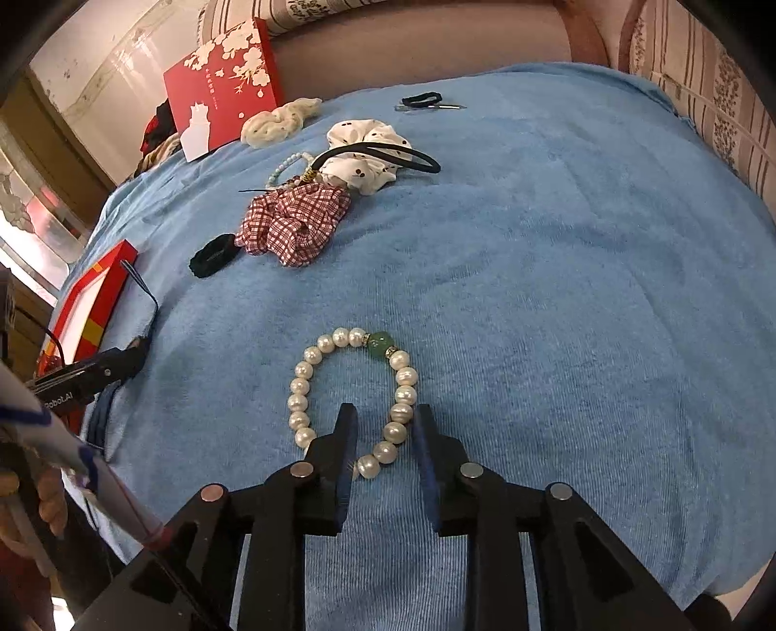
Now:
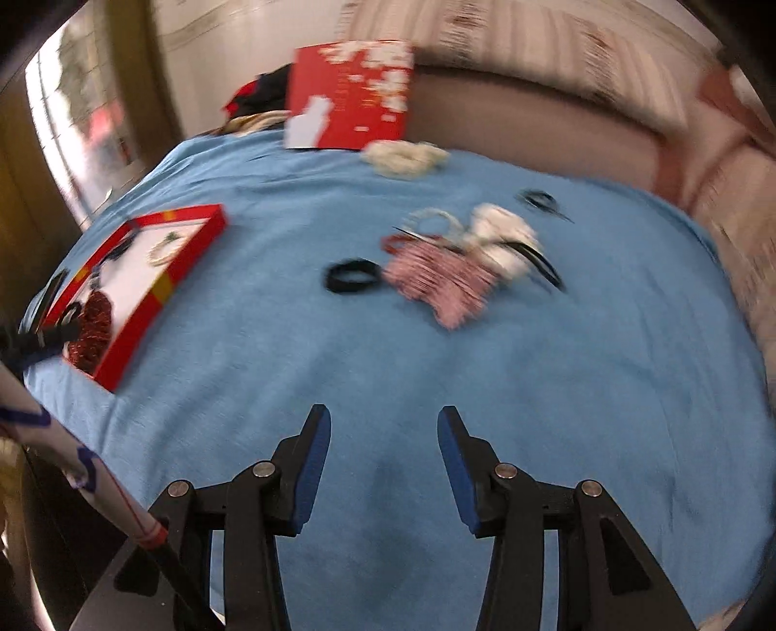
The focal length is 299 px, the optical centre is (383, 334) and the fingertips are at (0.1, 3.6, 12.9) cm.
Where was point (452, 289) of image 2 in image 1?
[287, 225]
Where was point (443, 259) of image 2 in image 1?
[282, 199]
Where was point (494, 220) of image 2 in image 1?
[339, 135]
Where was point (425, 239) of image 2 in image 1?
[277, 188]
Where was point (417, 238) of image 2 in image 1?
[272, 190]
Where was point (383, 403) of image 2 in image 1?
[230, 370]
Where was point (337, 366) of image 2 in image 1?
[195, 346]
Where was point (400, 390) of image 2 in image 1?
[244, 349]
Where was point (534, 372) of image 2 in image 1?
[401, 277]
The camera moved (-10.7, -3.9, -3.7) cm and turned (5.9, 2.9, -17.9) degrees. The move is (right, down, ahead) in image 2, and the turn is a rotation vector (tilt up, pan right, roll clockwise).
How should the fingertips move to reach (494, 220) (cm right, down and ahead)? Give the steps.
Match in image 1: (339, 135)
Lens distortion: too large to triangulate
Estimated depth: about 26.6 cm
Right of the camera: about 11.0 cm
Down from the camera: about -11.4 cm
From the fingertips = (right, down, depth) - fingertips = (11.0, -11.4, 26.6) - (0.1, 3.6, 12.9) = (10.9, -15.0, 13.7) cm
If I closed now, would that point be between the fingertips? no
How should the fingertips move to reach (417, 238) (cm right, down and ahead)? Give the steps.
Match in image 1: (272, 190)
Lens distortion: too large to triangulate
Estimated depth: about 28.8 cm
Right of the camera: about 3.5 cm
Down from the camera: about -9.7 cm
From the fingertips = (right, down, depth) - fingertips = (3.5, -9.7, 28.8) - (0.1, 3.6, 12.9) = (3.4, -13.3, 15.9) cm
If I closed now, would that point be between the fingertips? no
